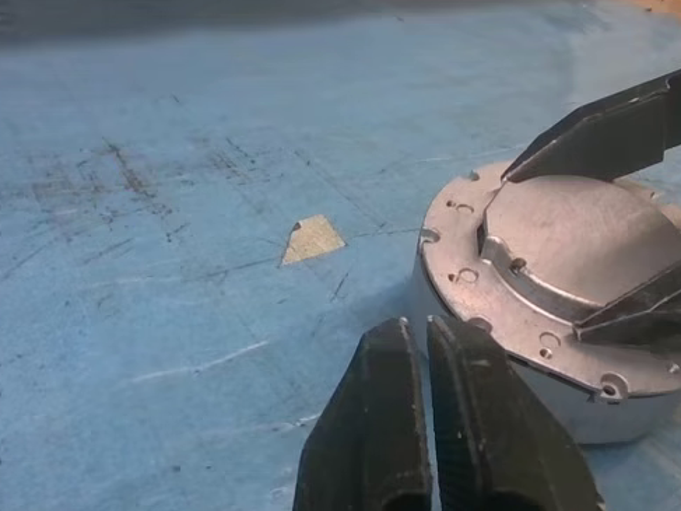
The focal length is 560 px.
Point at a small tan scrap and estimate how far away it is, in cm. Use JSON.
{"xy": [315, 238], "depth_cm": 22.2}
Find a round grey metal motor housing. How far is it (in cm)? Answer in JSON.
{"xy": [571, 297], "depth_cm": 14.3}
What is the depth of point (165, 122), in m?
0.291
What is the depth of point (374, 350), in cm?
8.5
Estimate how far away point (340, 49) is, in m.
0.410
